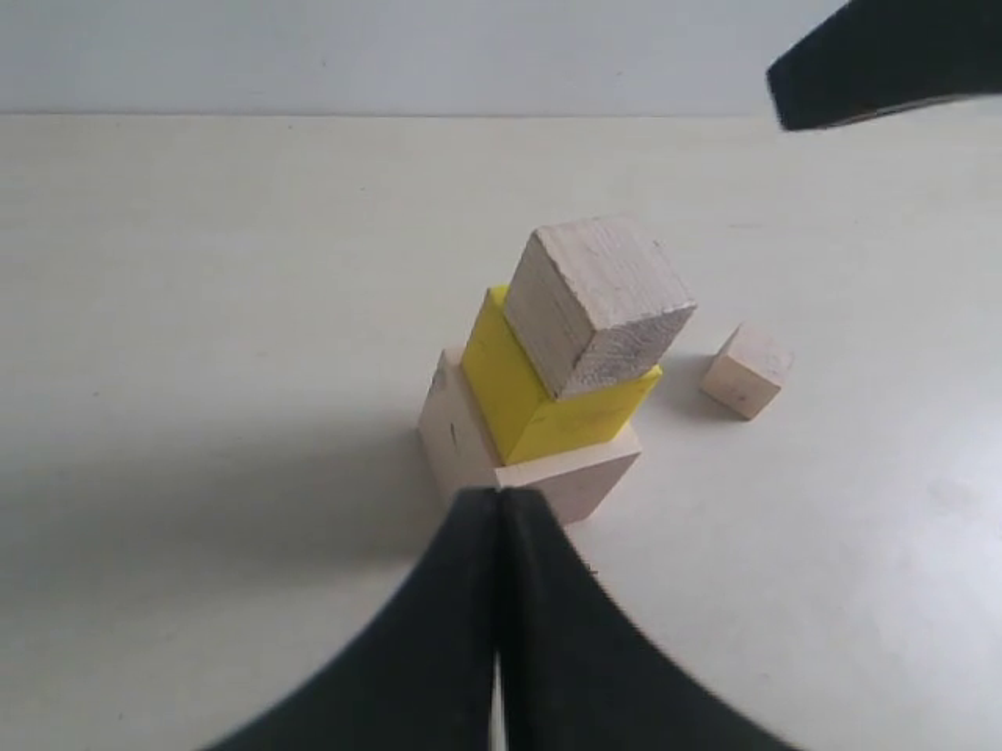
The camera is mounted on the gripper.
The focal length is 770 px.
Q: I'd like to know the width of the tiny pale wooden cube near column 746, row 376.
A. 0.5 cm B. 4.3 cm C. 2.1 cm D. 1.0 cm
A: B
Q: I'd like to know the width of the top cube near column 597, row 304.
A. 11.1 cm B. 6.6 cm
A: B
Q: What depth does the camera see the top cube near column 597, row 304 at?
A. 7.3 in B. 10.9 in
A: B
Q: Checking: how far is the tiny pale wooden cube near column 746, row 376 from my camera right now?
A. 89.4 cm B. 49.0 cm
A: B
